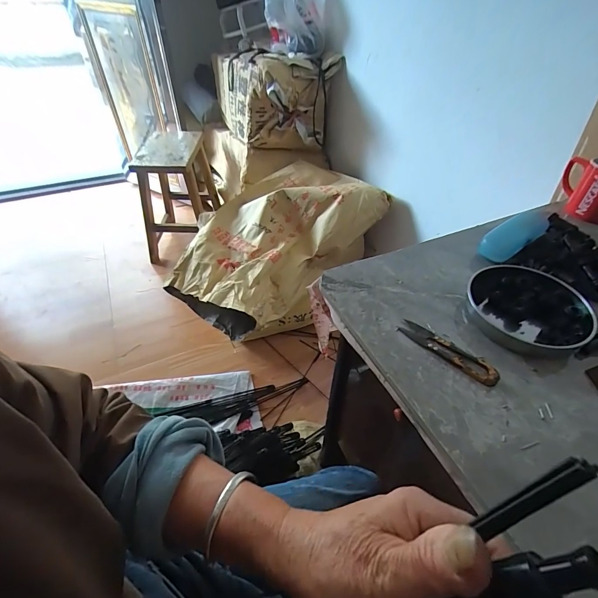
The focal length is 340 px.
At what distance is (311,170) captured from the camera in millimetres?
1445

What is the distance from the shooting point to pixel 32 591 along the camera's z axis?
0.151 metres

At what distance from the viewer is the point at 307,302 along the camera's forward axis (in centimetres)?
132.3

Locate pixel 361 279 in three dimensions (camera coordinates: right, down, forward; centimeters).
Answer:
(9.0, -2.8, 49.1)

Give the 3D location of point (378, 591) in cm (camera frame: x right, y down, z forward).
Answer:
(3.6, 13.4, 15.6)

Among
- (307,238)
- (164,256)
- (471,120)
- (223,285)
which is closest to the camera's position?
(223,285)

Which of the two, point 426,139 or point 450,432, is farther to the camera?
point 426,139

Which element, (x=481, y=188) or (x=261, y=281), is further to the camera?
(x=481, y=188)

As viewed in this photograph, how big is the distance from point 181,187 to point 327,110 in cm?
114.1

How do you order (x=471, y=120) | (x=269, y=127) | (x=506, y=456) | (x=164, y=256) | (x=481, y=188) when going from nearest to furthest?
(x=506, y=456) < (x=269, y=127) < (x=471, y=120) < (x=481, y=188) < (x=164, y=256)

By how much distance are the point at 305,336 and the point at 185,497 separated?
1216 millimetres

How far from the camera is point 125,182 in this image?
2.521 metres

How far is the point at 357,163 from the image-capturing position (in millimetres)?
1685

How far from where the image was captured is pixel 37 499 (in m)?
0.158

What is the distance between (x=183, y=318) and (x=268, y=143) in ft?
2.713

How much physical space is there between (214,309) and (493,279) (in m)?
0.863

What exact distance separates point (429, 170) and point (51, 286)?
1985mm

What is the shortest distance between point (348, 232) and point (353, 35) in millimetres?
763

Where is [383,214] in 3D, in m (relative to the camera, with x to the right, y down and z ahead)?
(0.321, -0.322, 1.296)

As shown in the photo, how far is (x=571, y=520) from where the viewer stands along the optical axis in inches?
10.96

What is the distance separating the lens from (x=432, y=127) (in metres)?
1.590

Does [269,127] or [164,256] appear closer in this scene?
[269,127]

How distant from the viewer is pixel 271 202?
1.293m
